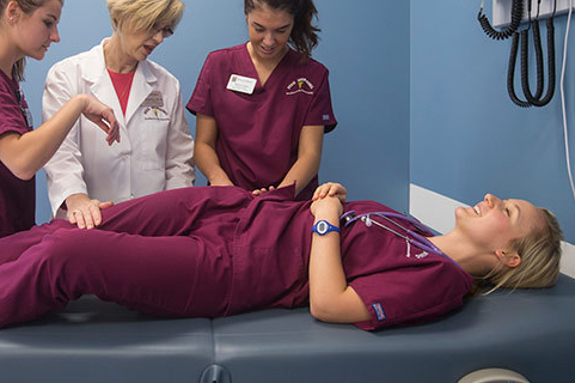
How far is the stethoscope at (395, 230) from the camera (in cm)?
142.3
